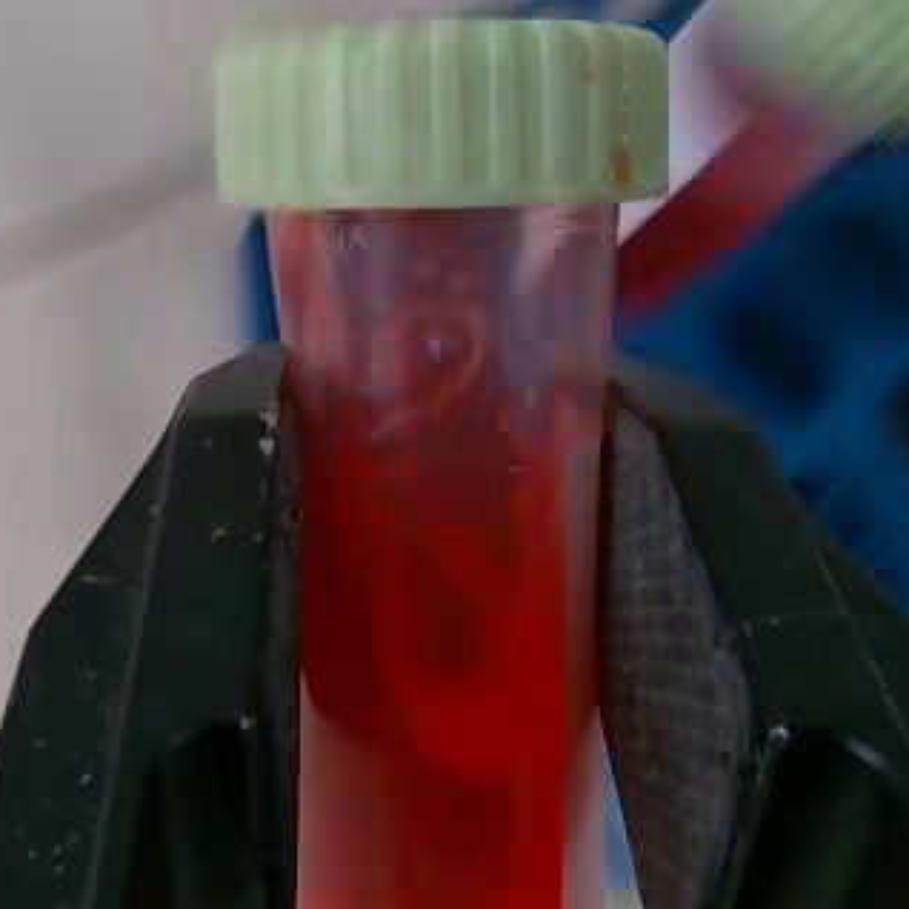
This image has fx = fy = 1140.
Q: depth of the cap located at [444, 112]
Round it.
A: 8 centimetres.
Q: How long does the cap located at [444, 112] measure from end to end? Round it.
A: 3 centimetres.
